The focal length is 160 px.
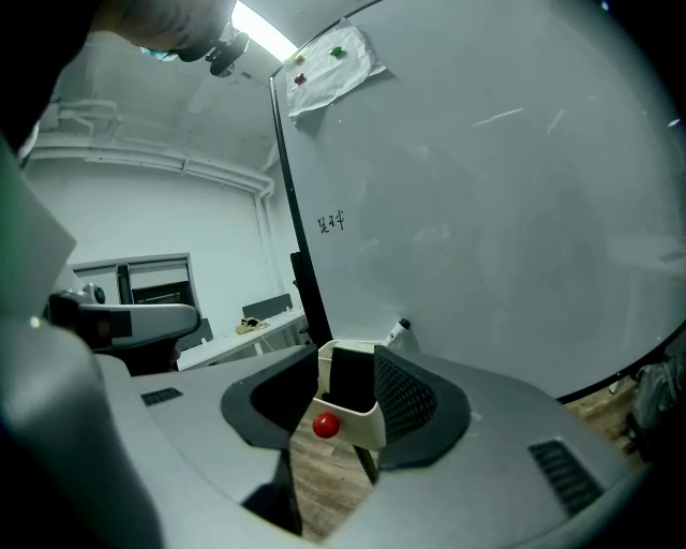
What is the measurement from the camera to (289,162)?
0.268 meters

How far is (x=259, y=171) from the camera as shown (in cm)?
225.4

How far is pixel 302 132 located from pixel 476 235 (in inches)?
12.80

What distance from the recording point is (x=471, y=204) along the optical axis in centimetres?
14.2

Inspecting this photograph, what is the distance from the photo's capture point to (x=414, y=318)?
19.4 cm

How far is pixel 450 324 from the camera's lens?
0.560 ft

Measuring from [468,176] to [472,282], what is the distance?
4.66 inches

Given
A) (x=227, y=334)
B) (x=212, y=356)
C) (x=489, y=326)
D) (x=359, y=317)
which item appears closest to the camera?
(x=489, y=326)

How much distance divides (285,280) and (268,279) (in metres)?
0.286

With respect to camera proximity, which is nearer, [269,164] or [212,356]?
[212,356]

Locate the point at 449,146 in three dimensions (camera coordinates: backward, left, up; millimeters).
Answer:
(-139, -122, 144)

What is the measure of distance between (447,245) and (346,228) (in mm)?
133

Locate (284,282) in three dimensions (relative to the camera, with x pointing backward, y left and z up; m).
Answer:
(-2.546, 0.969, -0.187)

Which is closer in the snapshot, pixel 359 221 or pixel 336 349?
pixel 336 349

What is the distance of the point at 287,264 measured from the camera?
8.220 ft

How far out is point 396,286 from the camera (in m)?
0.202

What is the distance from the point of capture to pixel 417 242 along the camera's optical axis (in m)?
0.180
